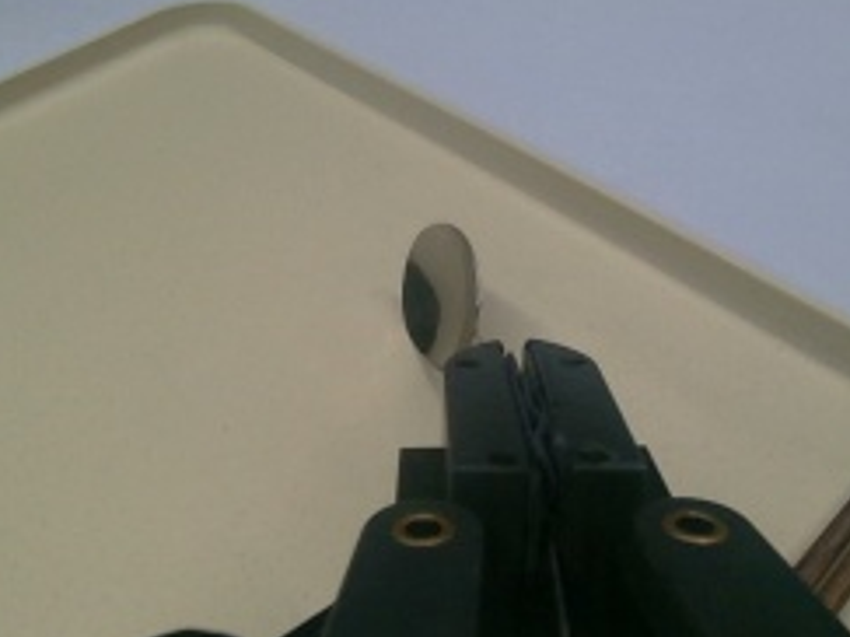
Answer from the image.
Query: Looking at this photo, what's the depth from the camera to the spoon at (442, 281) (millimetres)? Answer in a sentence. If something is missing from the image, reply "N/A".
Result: It's about 191mm away.
